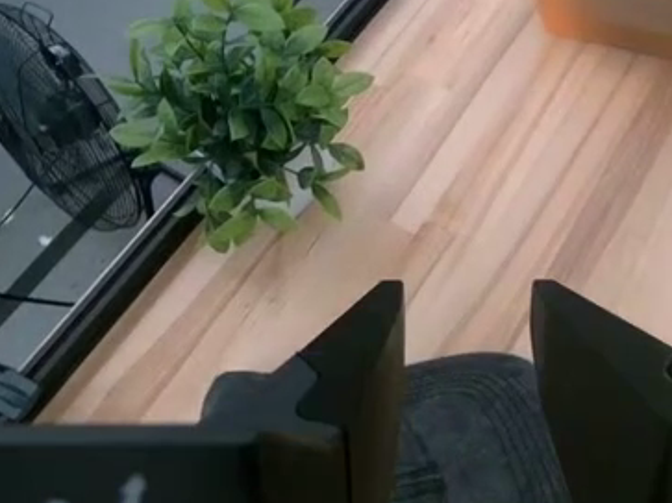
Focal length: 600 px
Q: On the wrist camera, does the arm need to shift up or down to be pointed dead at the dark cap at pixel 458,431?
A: down
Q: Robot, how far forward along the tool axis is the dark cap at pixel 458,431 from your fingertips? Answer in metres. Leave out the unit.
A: 0.152
